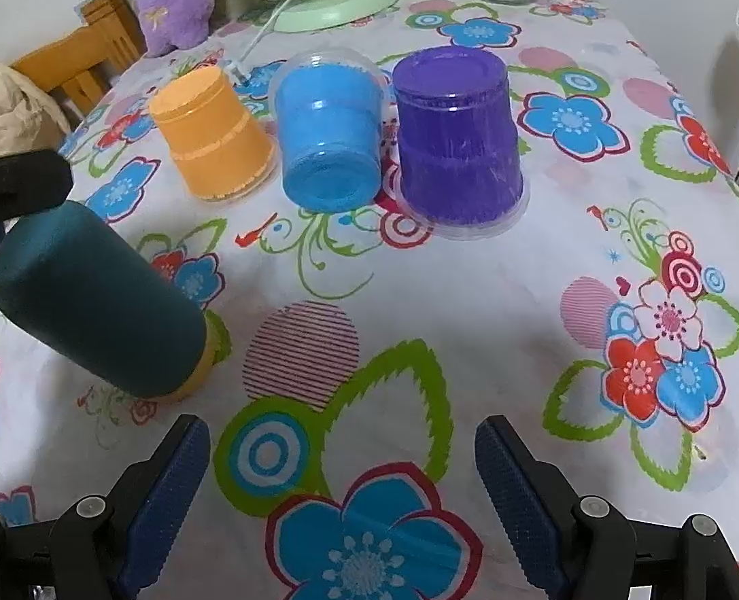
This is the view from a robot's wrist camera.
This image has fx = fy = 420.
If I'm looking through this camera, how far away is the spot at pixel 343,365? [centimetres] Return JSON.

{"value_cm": 19.1}

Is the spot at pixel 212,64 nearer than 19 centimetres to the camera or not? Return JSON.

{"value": false}

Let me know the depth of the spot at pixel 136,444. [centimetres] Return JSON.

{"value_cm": 18.6}

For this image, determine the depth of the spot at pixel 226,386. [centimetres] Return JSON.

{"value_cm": 19.6}

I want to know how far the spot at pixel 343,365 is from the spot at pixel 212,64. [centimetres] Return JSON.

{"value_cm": 44.4}

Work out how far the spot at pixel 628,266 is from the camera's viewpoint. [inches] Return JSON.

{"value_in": 7.4}

